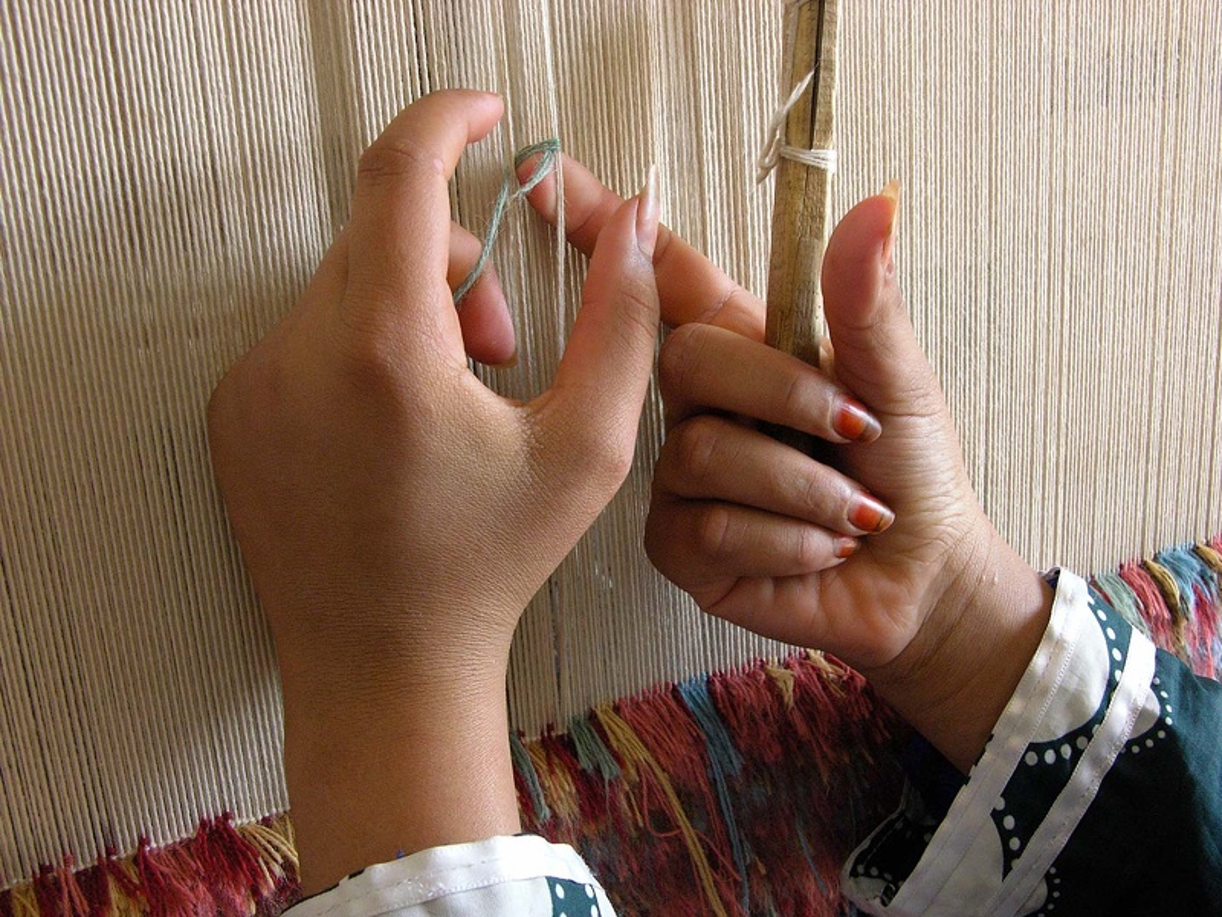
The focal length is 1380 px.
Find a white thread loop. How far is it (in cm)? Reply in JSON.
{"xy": [782, 147], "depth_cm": 31.8}
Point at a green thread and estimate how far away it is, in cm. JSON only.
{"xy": [507, 200], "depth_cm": 33.8}
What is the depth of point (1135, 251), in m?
0.430
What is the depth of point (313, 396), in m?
0.290
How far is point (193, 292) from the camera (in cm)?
31.8
